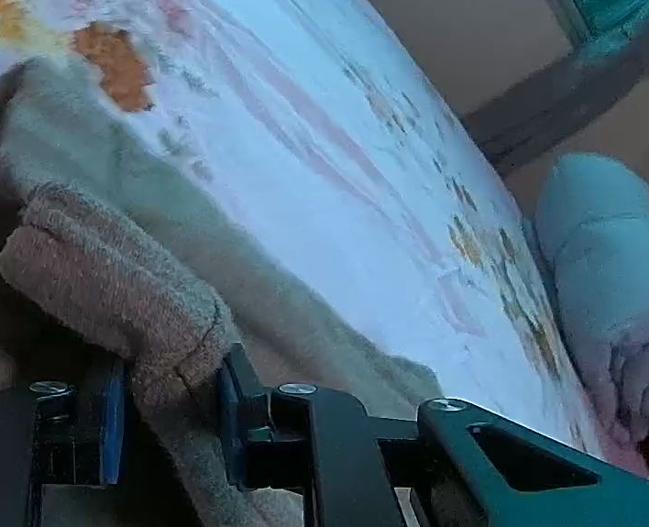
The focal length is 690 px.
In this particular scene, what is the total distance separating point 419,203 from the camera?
727 millimetres

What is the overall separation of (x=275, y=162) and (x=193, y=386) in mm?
322

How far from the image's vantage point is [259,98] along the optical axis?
1.563 feet

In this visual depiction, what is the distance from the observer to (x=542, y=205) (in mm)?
1532

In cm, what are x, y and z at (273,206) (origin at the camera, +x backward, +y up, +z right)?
(-40.6, 3.4, -3.0)

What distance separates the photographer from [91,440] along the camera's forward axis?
101 millimetres

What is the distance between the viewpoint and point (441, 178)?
92.0 cm

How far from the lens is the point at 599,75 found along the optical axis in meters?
1.844

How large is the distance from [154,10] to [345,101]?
29.3 cm

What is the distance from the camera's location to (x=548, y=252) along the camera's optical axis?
144.9 cm

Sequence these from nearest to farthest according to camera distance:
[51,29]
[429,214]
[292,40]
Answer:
[51,29] → [292,40] → [429,214]

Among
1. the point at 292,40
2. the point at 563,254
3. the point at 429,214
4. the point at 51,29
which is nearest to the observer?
the point at 51,29

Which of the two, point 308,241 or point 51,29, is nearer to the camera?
point 51,29

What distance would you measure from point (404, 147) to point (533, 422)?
0.348m

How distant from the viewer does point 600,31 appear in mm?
1893

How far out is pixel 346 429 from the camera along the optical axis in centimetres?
9.7

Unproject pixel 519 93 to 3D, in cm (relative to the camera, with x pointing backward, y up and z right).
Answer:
(-195.1, 48.3, 59.5)

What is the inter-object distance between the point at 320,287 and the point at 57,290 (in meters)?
0.279

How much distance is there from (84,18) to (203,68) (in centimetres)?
11.0

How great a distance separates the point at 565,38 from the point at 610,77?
17.6 cm

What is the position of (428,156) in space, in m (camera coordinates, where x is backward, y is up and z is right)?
(-0.918, 0.141, 0.143)

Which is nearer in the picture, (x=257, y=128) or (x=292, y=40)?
(x=257, y=128)

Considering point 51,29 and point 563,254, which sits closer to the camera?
point 51,29
